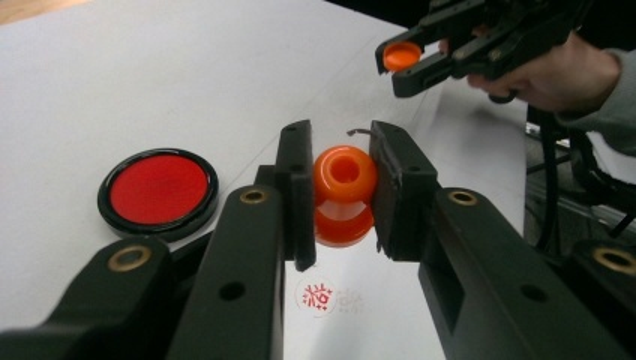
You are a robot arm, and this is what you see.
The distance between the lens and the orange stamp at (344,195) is 92 millimetres.
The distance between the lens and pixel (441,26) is 248 millimetres.
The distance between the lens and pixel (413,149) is 87 millimetres.
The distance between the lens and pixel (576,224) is 1157 millimetres.
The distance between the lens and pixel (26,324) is 152 millimetres.
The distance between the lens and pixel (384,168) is 86 millimetres.
